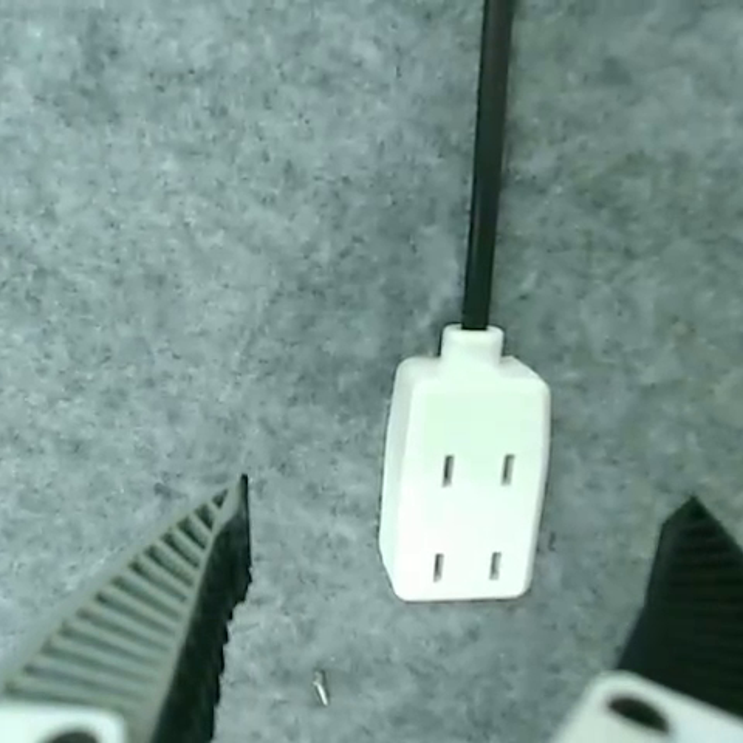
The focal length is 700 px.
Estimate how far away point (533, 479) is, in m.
0.139
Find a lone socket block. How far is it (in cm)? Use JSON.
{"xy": [465, 449], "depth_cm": 13.6}
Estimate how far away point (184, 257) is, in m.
0.143
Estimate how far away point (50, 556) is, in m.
0.161
